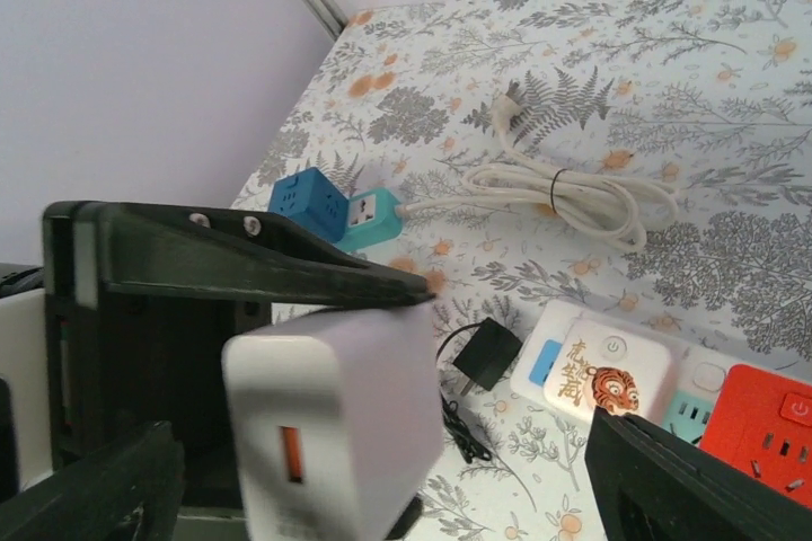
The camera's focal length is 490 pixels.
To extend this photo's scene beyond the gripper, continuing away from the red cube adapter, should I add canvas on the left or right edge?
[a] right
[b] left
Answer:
[b]
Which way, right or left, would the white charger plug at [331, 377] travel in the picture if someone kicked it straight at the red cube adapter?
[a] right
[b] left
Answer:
[a]
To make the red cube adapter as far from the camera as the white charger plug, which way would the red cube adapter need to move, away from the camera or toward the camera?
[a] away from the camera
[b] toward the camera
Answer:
[b]
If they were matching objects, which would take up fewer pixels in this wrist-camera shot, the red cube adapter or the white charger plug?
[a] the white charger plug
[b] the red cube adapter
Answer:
[b]
